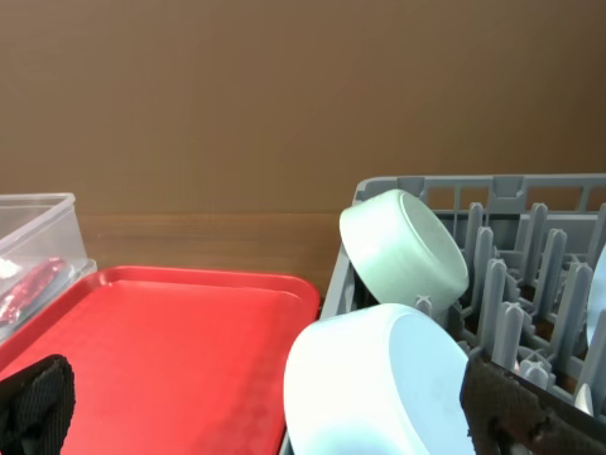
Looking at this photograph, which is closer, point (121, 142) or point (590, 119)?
point (590, 119)

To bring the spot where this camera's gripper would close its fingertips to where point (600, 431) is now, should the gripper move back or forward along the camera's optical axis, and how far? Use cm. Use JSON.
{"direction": "back", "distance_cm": 2.9}

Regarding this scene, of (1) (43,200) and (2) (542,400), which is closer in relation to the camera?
(2) (542,400)

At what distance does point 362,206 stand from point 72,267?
388 mm

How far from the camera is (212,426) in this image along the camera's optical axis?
30.1 centimetres

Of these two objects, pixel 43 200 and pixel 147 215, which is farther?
pixel 147 215

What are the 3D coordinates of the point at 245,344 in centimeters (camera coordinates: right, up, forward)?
(-5.4, -10.9, 38.0)

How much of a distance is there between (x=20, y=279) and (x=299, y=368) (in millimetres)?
414

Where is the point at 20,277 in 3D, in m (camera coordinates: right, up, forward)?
(-0.327, -0.058, 0.445)

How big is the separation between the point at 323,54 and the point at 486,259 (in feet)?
1.134

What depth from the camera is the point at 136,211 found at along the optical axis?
0.703 m

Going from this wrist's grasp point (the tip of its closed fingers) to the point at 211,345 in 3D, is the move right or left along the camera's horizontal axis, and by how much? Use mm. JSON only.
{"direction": "left", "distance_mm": 78}

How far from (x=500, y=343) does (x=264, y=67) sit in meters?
0.457

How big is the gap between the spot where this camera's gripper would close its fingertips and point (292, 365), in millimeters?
113

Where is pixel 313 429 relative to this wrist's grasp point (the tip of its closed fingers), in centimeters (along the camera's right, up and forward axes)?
(1.3, -5.4, 8.6)

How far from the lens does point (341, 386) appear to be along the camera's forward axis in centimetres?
18.2

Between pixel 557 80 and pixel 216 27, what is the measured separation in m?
0.443

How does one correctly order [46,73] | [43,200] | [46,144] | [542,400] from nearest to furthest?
[542,400], [43,200], [46,73], [46,144]

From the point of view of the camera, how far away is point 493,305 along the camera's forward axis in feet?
1.053

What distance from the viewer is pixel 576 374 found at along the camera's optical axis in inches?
12.63

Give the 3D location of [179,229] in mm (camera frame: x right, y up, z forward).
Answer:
(-195, -3, 634)

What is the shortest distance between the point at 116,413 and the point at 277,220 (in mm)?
373

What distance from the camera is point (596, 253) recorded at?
0.426 meters

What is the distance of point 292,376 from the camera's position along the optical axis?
198 millimetres

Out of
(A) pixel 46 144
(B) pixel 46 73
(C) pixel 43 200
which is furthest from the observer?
(A) pixel 46 144

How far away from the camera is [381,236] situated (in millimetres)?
318

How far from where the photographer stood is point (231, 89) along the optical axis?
58.9 centimetres
